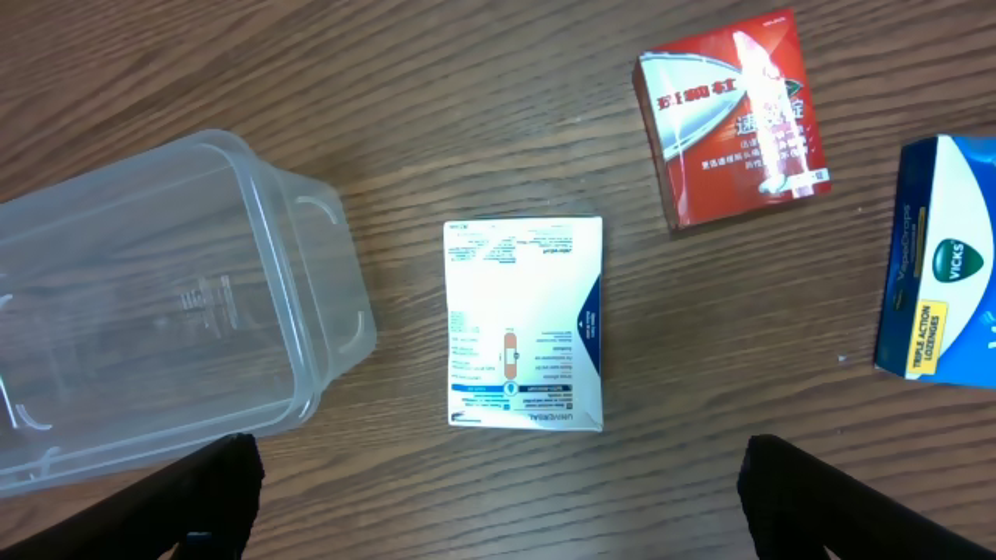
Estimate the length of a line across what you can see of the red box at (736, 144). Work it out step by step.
Actual size ~ 8.6 cm
Opposite edges: (710, 33), (752, 211)
Size in the image = sqrt((752 - 710)**2 + (211 - 33)**2) = 183 px
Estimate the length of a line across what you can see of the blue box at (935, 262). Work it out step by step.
Actual size ~ 11.1 cm
Opposite edges: (935, 137), (935, 380)
Size in the image = 380 - 137 = 243 px
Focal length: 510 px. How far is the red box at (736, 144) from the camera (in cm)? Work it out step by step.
Depth = focal length * actual size / size in the image = 510 * 8.6 / 183 = 24.0 cm
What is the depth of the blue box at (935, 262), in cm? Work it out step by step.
Depth = focal length * actual size / size in the image = 510 * 11.1 / 243 = 23.3 cm
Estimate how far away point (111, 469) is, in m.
0.245
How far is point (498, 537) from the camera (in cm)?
30.6
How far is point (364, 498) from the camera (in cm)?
32.1
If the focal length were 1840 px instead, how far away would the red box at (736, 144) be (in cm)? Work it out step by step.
Depth = focal length * actual size / size in the image = 1840 * 8.6 / 183 = 86.5 cm
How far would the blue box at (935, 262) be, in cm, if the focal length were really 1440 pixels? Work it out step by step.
Depth = focal length * actual size / size in the image = 1440 * 11.1 / 243 = 65.8 cm
